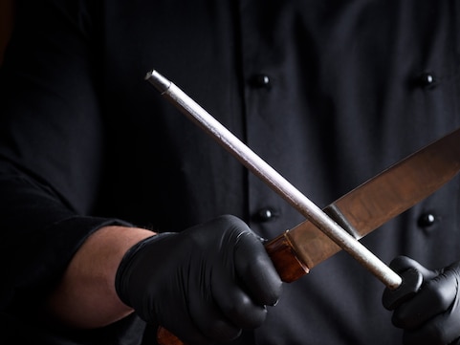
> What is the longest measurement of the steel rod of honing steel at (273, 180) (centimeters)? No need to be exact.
Roughly 24 centimeters
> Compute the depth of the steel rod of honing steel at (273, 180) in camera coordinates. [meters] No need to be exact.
Roughly 0.85 meters
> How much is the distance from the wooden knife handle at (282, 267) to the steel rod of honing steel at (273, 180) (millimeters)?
Roughly 99 millimeters
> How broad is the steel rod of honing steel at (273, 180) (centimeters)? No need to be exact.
Roughly 1 centimeter
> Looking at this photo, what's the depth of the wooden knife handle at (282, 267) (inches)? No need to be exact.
Roughly 36 inches
